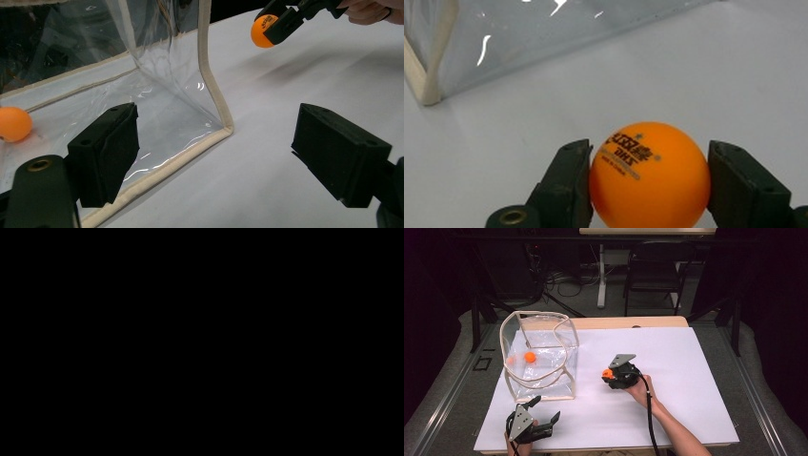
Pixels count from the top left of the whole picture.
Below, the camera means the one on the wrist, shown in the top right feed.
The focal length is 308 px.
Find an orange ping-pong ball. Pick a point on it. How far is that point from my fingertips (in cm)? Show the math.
Where the fingertips would meet: at (647, 164), depth: about 11.2 cm
Orange ping-pong ball: at (650, 182), depth: about 7.0 cm
Forward = object depth - fingertip depth = 7.0 - 11.2 = -4.2 cm
Right of the fingertips: about -0.3 cm
Down from the fingertips: about 0.1 cm
Straight-line distance = sqrt(forward^2 + right^2 + down^2) = sqrt((-4.2)^2 + (-0.3)^2 + 0.1^2) = 4.2 cm
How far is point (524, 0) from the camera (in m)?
0.234
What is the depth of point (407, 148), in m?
0.163
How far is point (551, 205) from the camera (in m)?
0.068
